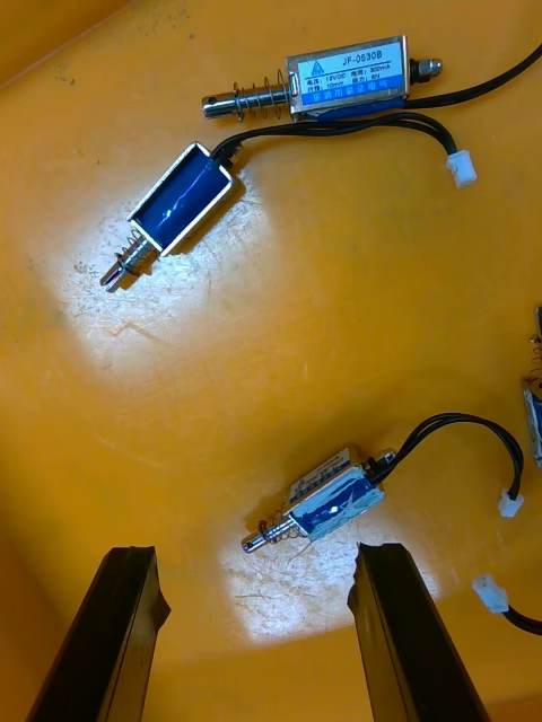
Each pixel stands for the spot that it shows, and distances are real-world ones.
Say how far the spot at pixel x=181, y=429 is from the spot at pixel x=274, y=108.
=> 104 mm
How far from the camera would you say the spot at pixel x=274, y=108 is?
=> 121 mm
Could you estimate how far the spot at pixel x=351, y=288 is from the camera?
=> 136 mm
Is the spot at pixel x=381, y=170 nearer the camera than the spot at pixel x=181, y=429 is?
=> yes
Tell me the distance from the viewpoint to the spot at pixel x=151, y=105.
=> 129 mm
Tell me the distance from the viewpoint to the spot at pixel x=93, y=675.
=> 71 mm
